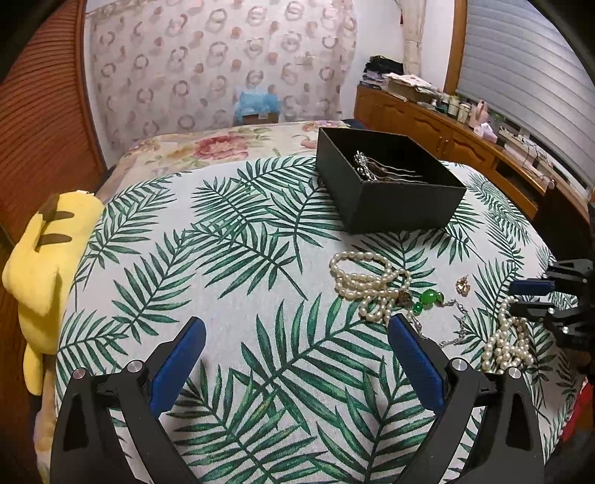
<question>What depth would a depth sensor at the camera report for pixel 121,243?</question>
<answer>181 mm</answer>
<question>Depth estimate for pixel 453,365, please.</question>
<answer>63 mm</answer>
<question>Does the gap between the lens and pixel 275,89 exceed 800 mm?</question>
<answer>yes</answer>
<question>Work out how far pixel 183,239 is from the camera's viewpoint.</question>
<answer>188 mm</answer>
<question>Pixel 335,416 is how far from the camera?</question>
<answer>106 mm</answer>
<question>Work out how far pixel 376,217 is from the camera's viewpoint.</question>
<answer>189 mm</answer>
<question>From where this photo was taken, how far away is pixel 204,389?</question>
<answer>111 mm</answer>
